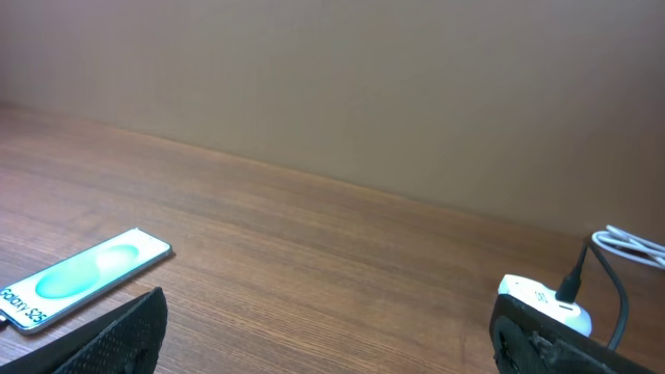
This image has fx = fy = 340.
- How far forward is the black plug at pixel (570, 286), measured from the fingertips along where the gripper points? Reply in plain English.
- To be level with the black plug at pixel (570, 286), the gripper must still advance 6.9 inches.
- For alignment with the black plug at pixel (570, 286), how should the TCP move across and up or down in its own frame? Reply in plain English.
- To center the black plug at pixel (570, 286) on the tool axis, the gripper moves 8.8 inches right and 5.6 inches down.
